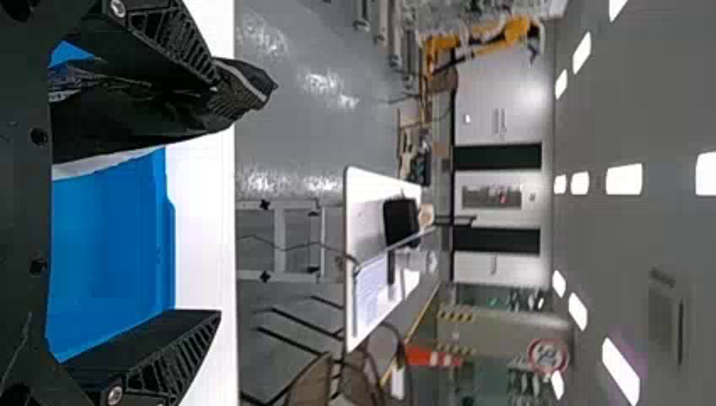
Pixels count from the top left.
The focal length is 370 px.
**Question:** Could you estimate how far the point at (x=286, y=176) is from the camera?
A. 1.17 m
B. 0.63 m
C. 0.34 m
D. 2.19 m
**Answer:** D

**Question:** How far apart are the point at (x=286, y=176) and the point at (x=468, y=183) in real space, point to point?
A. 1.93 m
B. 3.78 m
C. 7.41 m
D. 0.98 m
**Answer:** C

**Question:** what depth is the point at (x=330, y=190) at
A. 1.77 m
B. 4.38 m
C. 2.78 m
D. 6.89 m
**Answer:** C

